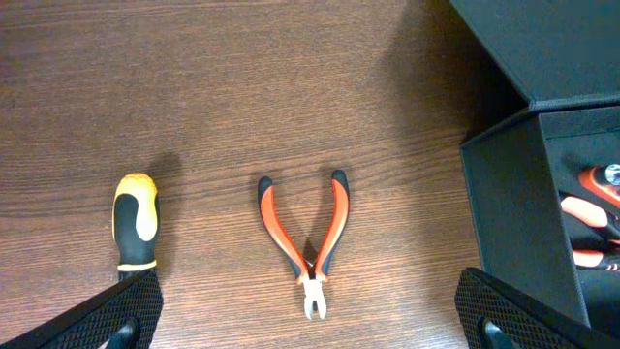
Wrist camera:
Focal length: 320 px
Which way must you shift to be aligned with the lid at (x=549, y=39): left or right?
The lid at (x=549, y=39)? right.
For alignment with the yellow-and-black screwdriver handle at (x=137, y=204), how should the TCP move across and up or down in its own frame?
The gripper should go 4.6 in left and 1.5 in down.
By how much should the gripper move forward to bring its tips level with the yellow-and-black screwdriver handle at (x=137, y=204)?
4.3 in in the pointing direction.
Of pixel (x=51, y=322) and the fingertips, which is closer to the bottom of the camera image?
Pixel (x=51, y=322) is nearer the bottom of the camera image than the fingertips.
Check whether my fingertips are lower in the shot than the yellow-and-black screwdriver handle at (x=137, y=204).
Yes.
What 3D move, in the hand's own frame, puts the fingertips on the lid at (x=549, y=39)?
The fingertips will meet the lid at (x=549, y=39) after a gripper-frame move of 6.3 in right, 2.4 in up and 6.2 in forward.
